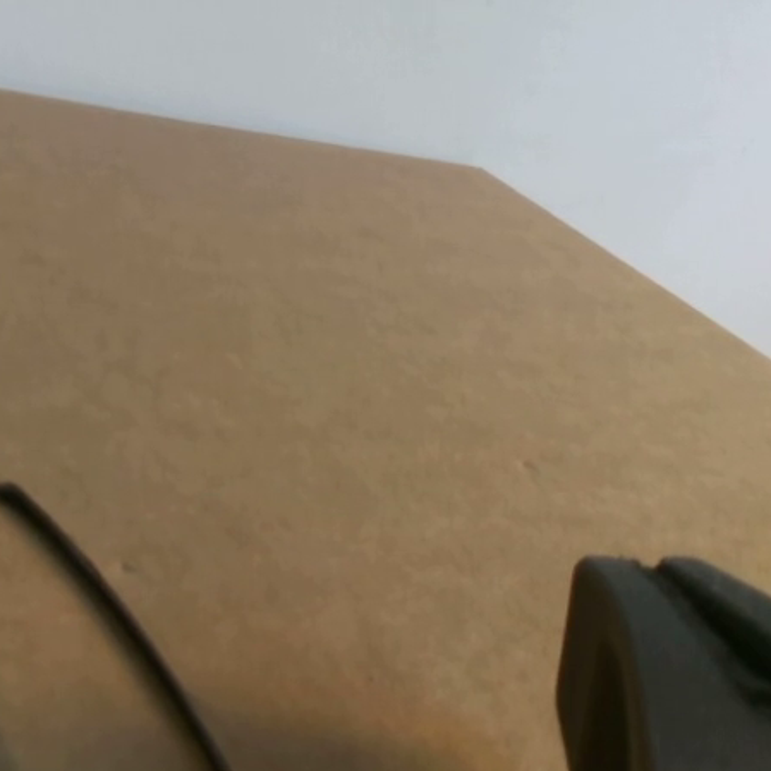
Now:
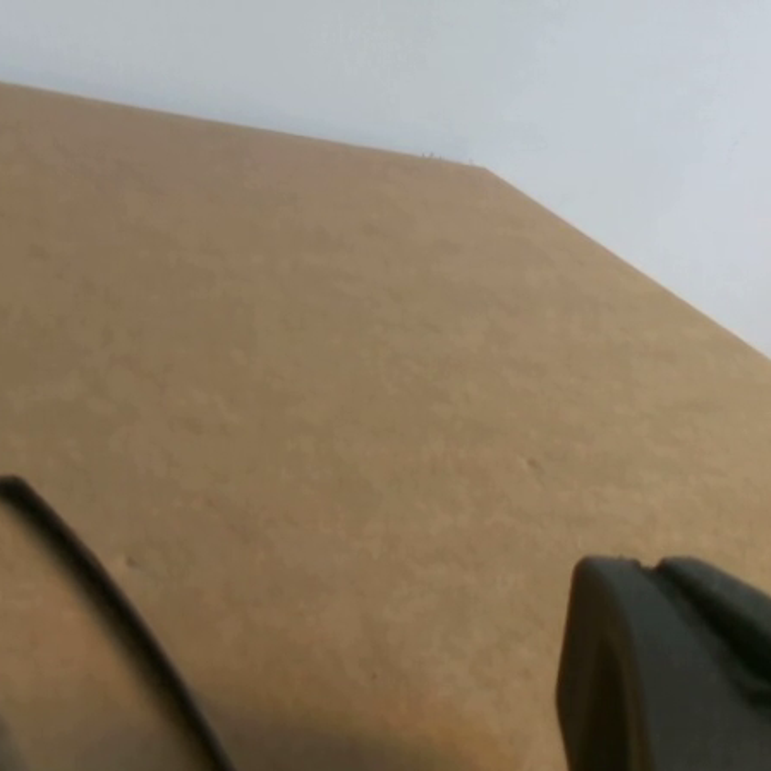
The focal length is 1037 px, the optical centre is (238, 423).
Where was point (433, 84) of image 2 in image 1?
[433, 89]
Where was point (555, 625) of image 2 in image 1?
[554, 631]
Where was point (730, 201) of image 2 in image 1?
[732, 205]
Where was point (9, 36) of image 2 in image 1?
[8, 43]
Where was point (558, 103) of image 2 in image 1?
[559, 108]
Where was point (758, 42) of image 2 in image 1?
[758, 45]
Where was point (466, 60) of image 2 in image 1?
[465, 65]
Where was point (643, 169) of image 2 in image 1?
[644, 172]
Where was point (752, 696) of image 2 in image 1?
on the gripper
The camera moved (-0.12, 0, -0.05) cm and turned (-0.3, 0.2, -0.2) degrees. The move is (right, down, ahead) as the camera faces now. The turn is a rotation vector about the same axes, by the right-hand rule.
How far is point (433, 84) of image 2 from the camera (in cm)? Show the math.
Match in image 1: (433, 89)
Lens distortion: small
With the camera's turn undone = (433, 89) rotated by (0.3, -0.2, 0.2) degrees = (431, 84)
Shift in x = 431 − 433 = -2 px, too small to triangulate
Depth ≈ 45.4 cm
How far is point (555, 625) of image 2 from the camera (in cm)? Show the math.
Match in image 1: (554, 631)
Lens distortion: small
With the camera's turn undone = (554, 631) rotated by (0.3, -0.2, 0.2) degrees = (549, 626)
Shift in x = 549 − 555 = -6 px, too small to triangulate
Depth ≈ 18.3 cm
